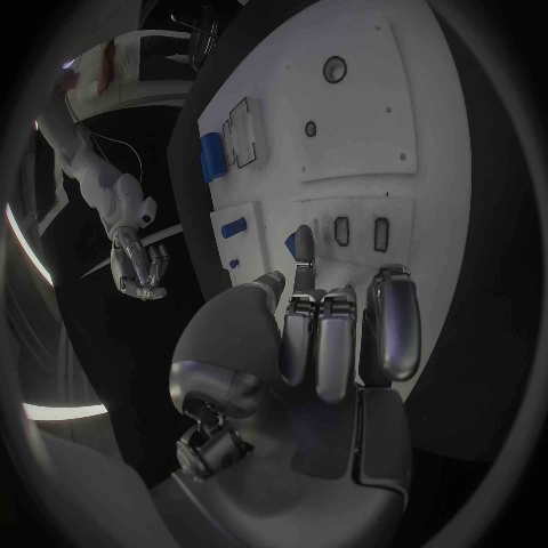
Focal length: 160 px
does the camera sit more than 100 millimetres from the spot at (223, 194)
yes
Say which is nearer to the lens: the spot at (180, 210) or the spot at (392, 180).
the spot at (392, 180)
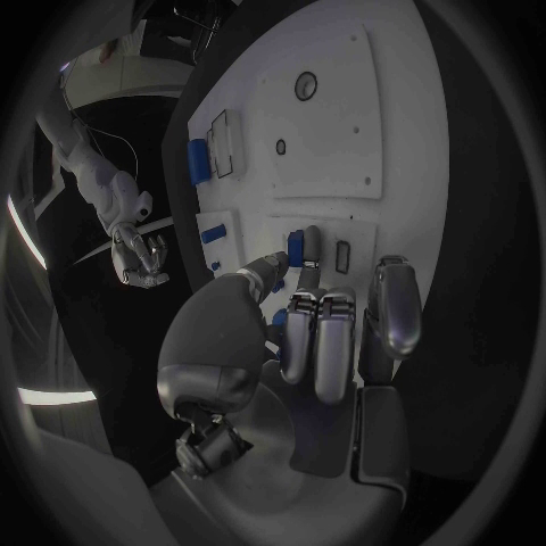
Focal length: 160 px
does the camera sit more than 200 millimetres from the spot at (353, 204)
no
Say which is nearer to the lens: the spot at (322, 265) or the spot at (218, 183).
the spot at (322, 265)
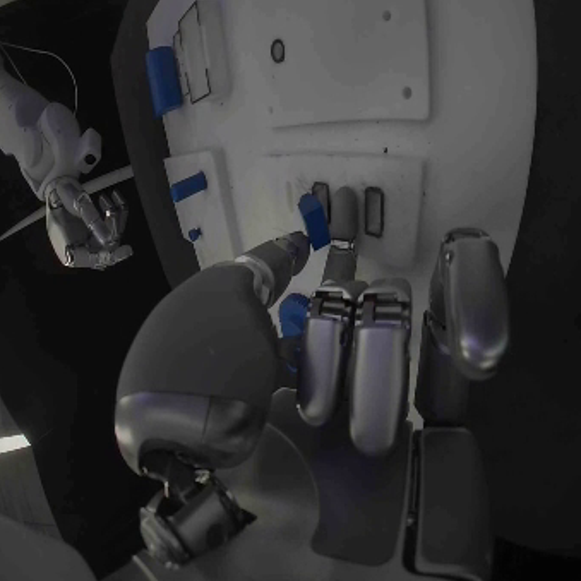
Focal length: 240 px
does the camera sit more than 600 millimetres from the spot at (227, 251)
no
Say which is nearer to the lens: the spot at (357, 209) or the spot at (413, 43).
the spot at (413, 43)
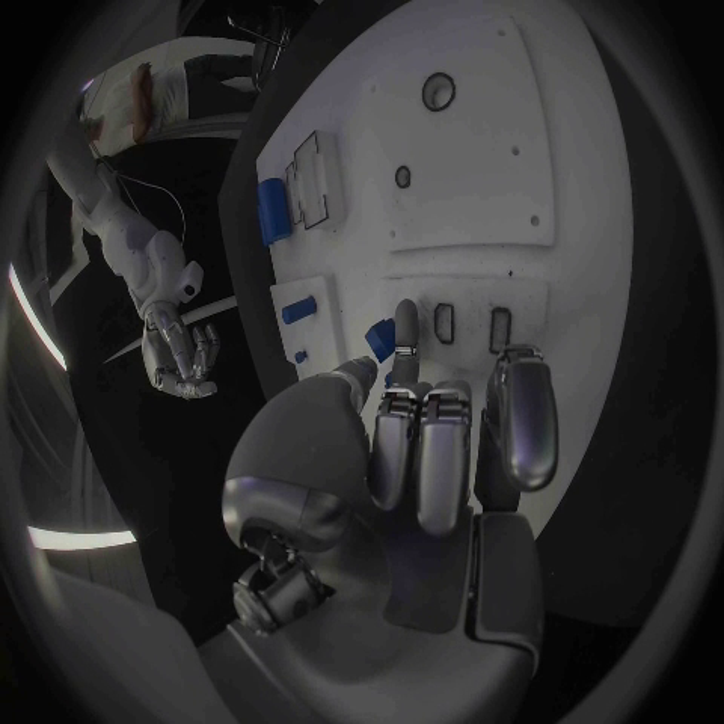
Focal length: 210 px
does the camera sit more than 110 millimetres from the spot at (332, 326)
yes
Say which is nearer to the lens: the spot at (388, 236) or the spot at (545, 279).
the spot at (545, 279)
